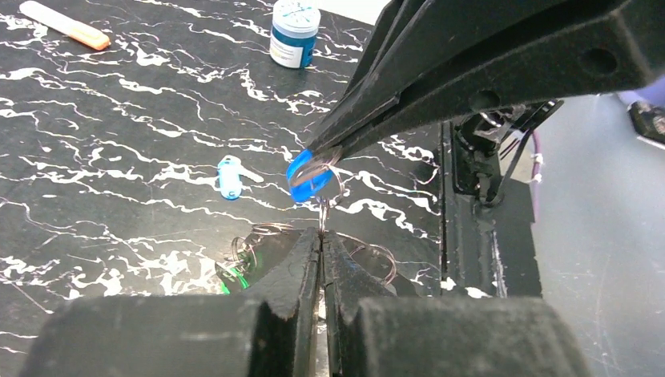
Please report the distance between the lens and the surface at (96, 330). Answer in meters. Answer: 0.03 m
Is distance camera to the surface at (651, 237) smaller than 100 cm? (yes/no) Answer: Yes
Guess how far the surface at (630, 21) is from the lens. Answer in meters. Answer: 0.07 m
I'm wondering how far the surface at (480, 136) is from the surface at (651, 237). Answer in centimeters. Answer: 29 cm
